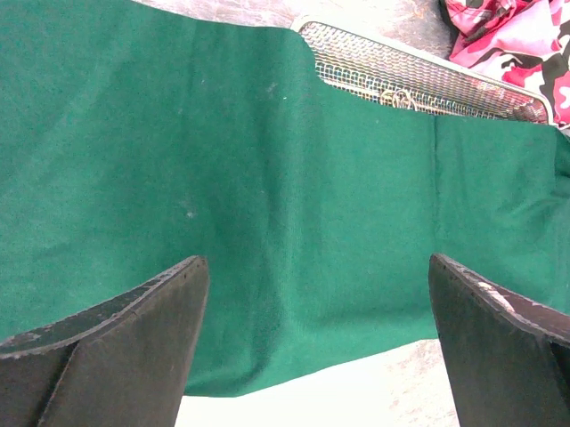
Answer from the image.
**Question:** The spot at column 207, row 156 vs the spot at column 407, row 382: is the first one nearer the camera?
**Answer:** Yes.

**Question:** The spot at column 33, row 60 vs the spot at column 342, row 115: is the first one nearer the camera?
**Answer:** Yes.

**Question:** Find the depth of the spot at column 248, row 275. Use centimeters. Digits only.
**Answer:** 28.6

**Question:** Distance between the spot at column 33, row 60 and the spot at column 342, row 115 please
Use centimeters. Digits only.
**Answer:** 25.1

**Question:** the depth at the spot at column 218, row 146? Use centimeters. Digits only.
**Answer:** 29.3

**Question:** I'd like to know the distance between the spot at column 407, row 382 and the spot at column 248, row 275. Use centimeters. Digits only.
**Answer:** 25.0

